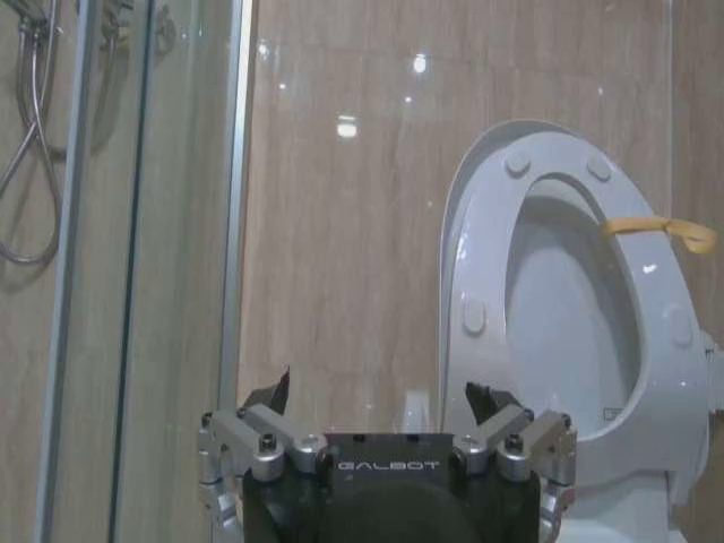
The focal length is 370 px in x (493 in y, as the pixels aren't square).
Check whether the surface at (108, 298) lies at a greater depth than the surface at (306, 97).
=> No
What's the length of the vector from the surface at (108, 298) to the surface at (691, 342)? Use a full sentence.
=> The vector from the surface at (108, 298) to the surface at (691, 342) has a length of 734 mm.
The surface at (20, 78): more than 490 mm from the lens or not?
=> Yes
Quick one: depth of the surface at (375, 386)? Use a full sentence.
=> The picture puts the surface at (375, 386) at a depth of 836 mm.
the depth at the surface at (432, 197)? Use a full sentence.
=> The distance between the lens and the surface at (432, 197) is 884 mm.
